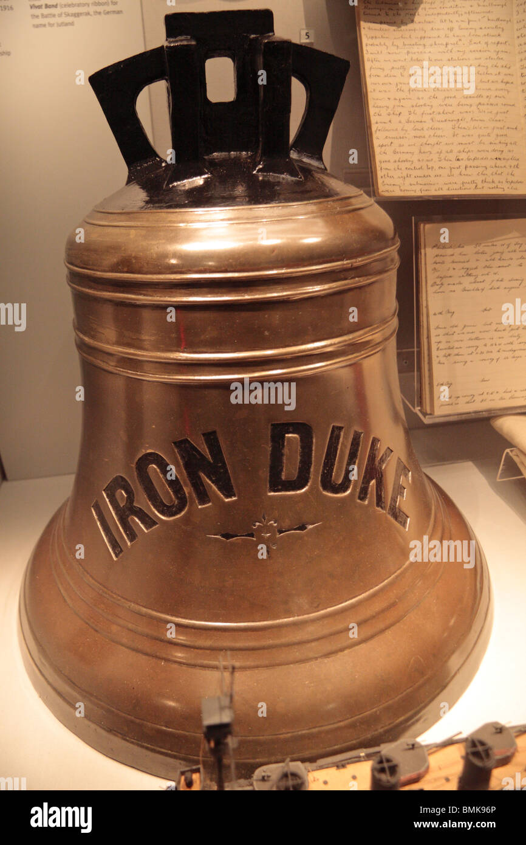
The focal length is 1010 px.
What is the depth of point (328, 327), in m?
0.848
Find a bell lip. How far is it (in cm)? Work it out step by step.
Pixel: (274, 753)
Edge pixels: (62, 723), (470, 678)
Apparent size = √((470 - 62)² + (723 - 678)²) = 410 px
True size ≈ 36.7 cm
Depth = focal length · true size / apparent size = 1010 · 36.7 / 410 = 90.4 cm
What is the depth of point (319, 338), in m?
0.845
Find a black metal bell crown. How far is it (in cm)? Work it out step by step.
Pixel: (234, 116)
Edge pixels: (97, 95), (340, 93)
Apparent size = √((340 - 97)² + (95 - 93)²) = 243 px
True size ≈ 20.8 cm
Depth = focal length · true size / apparent size = 1010 · 20.8 / 243 = 86.5 cm
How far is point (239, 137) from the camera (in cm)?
89.1
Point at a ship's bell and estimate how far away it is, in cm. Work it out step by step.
Pixel: (245, 442)
Edge pixels: (215, 16), (263, 762)
Apparent size = √((263 - 215)² + (762 - 16)²) = 748 px
True size ≈ 64.8 cm
Depth = focal length · true size / apparent size = 1010 · 64.8 / 748 = 87.5 cm
